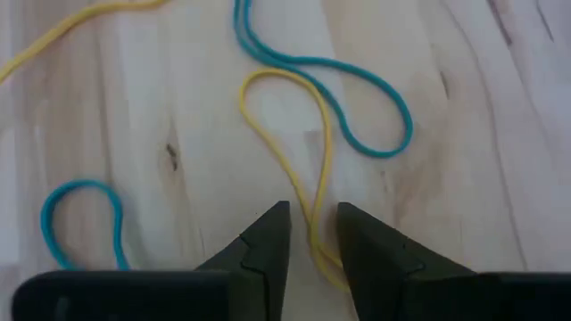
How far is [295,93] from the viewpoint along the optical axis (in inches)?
4.25

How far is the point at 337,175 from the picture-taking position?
104mm

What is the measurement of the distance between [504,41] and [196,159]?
0.130m

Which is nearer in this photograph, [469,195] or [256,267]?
[256,267]

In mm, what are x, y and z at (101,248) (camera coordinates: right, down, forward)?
(-60, 28, 93)

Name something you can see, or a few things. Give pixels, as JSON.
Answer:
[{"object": "yellow band", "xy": [308, 173]}]

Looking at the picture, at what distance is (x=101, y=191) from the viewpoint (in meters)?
0.096

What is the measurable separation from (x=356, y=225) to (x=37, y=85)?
12.0cm

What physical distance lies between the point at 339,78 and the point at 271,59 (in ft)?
0.087

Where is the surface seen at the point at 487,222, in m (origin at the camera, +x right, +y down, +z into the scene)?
(0.073, 0.022, 0.104)

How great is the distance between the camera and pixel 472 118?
0.362 feet

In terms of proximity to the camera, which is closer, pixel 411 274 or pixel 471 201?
pixel 411 274

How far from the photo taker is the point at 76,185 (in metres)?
0.095

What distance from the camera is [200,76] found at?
107 mm

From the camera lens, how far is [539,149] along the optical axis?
0.361ft

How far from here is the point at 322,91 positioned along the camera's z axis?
0.355 ft

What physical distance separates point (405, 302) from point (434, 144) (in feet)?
0.224

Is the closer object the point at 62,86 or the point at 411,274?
the point at 411,274
